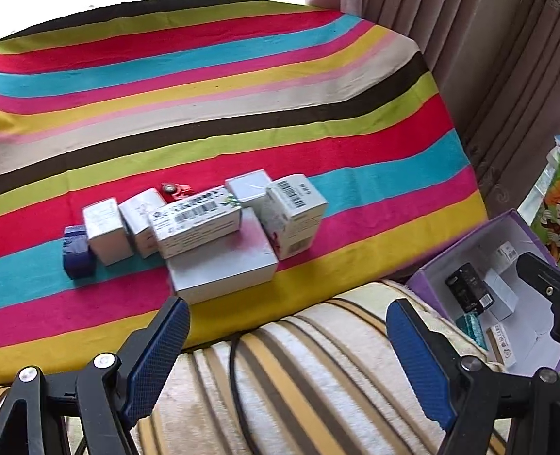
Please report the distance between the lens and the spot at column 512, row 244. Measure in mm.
417mm
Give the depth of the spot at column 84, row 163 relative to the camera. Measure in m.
0.323m
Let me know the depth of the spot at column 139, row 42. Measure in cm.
46.6cm
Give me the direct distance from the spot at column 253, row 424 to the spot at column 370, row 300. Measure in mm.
152mm
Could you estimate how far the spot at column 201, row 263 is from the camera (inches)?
9.2in
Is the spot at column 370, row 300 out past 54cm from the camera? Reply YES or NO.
NO
